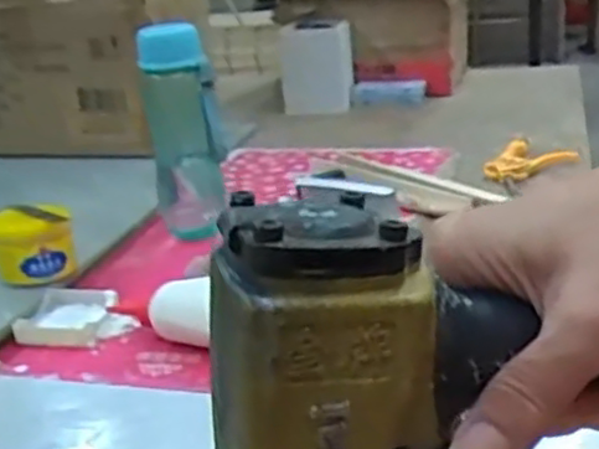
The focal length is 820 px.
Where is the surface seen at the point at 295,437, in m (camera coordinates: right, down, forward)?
(-0.001, 0.059, 0.226)

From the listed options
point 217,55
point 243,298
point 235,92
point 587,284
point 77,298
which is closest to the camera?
point 243,298

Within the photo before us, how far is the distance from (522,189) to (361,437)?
81.8 cm

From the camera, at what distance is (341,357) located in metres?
0.22

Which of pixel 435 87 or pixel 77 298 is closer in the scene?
pixel 77 298

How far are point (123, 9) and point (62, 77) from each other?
133 mm

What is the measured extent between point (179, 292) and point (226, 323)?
0.49 m

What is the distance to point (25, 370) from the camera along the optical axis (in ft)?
2.26

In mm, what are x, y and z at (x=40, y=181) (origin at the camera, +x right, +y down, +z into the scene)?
(-365, -60, 1153)

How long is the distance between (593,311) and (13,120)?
115.3 cm

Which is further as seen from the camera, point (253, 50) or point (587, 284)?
point (253, 50)

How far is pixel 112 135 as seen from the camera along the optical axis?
4.042ft

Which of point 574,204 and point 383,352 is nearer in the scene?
point 383,352

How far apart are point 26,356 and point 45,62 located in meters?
0.61

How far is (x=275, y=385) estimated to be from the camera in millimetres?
221

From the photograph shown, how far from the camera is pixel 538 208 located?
26.1 cm

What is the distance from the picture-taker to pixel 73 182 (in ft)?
3.67

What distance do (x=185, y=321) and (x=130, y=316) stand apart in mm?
84

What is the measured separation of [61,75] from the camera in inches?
46.67

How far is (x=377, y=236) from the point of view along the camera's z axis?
23.1cm

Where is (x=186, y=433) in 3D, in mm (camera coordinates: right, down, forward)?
(-73, 136, 531)

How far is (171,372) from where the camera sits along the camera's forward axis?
66.7 cm

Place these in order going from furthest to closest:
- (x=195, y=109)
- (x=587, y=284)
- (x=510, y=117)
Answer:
(x=510, y=117) > (x=195, y=109) > (x=587, y=284)
